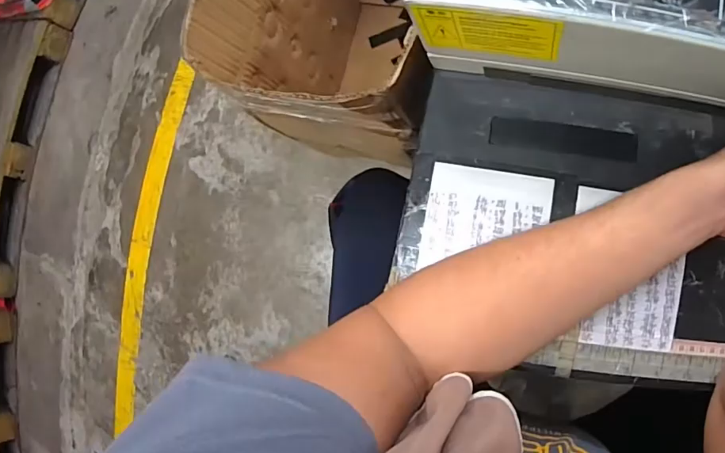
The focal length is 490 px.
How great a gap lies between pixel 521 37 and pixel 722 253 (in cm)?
24.4

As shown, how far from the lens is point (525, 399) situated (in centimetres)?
96.8

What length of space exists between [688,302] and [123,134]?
1521 mm

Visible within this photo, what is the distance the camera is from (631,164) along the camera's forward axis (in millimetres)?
353

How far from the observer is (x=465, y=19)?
0.295 m

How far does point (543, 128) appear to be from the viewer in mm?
376

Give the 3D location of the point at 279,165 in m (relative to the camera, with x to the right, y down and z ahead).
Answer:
(-0.214, -0.149, 1.223)

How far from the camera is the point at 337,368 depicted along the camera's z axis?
0.266 m

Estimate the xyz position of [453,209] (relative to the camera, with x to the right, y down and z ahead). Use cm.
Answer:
(7.4, -1.3, 39.1)

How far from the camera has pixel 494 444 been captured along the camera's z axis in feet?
0.853

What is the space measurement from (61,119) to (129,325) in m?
0.817

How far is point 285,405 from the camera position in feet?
0.733

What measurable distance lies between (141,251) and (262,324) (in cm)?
43.7

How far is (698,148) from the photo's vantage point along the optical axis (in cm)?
33.3

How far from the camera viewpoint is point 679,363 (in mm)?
327

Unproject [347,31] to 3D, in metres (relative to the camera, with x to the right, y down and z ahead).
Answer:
(-0.036, -0.356, 0.851)
